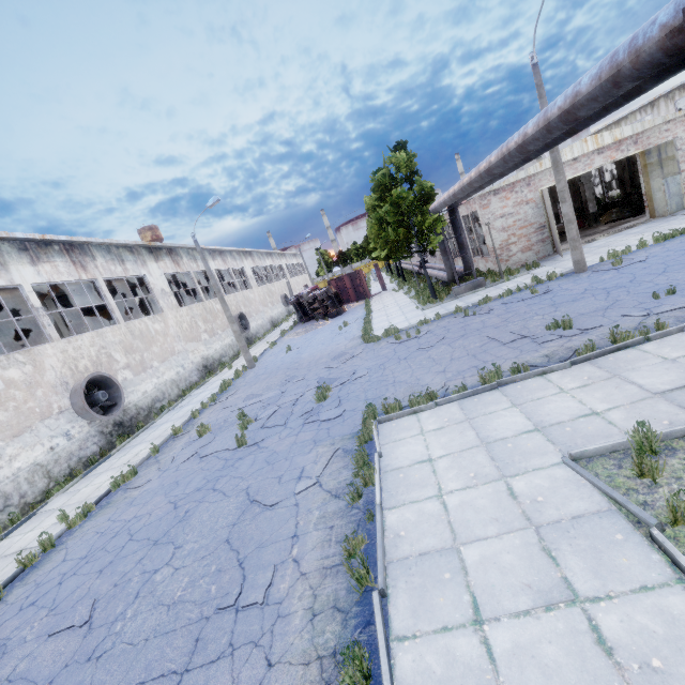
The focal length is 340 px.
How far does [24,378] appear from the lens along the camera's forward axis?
43.2 ft

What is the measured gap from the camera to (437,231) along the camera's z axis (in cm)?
1906

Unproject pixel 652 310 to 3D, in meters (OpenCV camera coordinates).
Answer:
(8.16, -0.83, 9.02)

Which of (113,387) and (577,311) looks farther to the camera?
(113,387)

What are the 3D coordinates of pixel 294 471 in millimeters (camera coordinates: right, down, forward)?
(-1103, 2986, 7930)

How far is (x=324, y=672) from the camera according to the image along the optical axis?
12.1 ft

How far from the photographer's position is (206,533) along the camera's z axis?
6.90 metres

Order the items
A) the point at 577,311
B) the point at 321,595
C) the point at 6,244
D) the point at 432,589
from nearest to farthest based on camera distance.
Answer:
the point at 432,589 < the point at 321,595 < the point at 577,311 < the point at 6,244

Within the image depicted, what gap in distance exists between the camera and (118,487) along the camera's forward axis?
10938 millimetres

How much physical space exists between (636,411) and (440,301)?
14.3 metres

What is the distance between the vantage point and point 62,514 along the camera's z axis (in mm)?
9891

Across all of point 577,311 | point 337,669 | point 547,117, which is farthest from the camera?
point 577,311

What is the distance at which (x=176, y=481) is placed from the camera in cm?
985

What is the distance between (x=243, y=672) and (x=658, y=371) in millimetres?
8205

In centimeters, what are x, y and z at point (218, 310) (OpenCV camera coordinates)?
(-1088, -278, 3016)

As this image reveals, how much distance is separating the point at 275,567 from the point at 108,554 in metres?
4.70

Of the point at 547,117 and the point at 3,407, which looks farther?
the point at 3,407

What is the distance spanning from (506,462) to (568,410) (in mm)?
1803

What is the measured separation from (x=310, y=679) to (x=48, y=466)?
1425 cm

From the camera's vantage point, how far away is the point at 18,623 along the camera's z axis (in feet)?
20.9

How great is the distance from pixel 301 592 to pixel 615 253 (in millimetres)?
17977

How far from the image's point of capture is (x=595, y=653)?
3041mm

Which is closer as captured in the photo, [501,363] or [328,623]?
[328,623]
